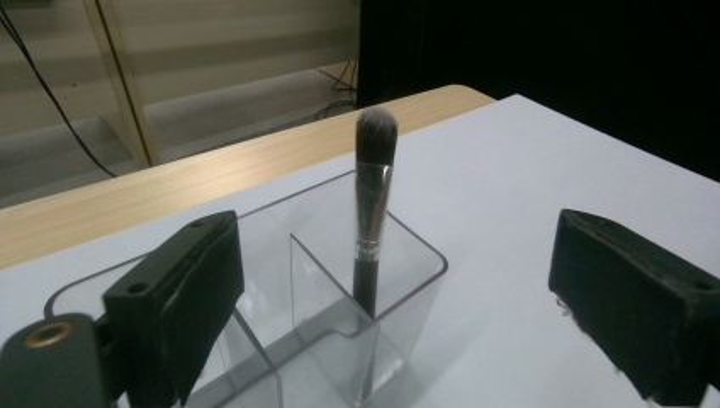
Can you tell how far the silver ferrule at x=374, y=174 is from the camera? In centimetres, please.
Somewhere near 16 centimetres.

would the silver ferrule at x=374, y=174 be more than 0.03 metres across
no

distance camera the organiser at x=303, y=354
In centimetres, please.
Estimated at 11 centimetres.

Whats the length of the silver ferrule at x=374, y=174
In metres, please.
It measures roughly 0.04 metres.

